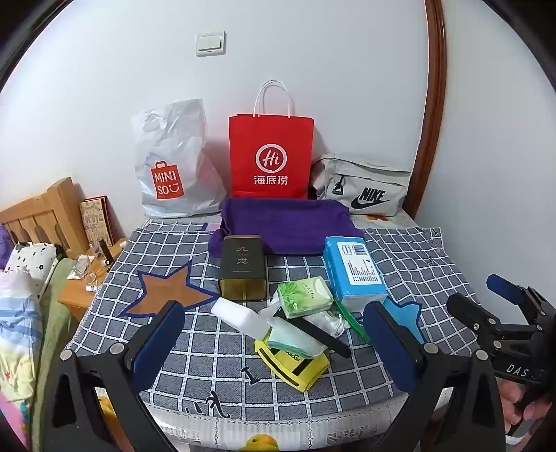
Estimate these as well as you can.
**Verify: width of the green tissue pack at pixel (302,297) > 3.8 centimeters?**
yes

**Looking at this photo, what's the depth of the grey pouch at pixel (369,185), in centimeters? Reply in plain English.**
From the viewpoint of this photo, the grey pouch at pixel (369,185) is 59.8 centimeters away.

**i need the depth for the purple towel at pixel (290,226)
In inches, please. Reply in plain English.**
The purple towel at pixel (290,226) has a depth from the camera of 22.3 inches.

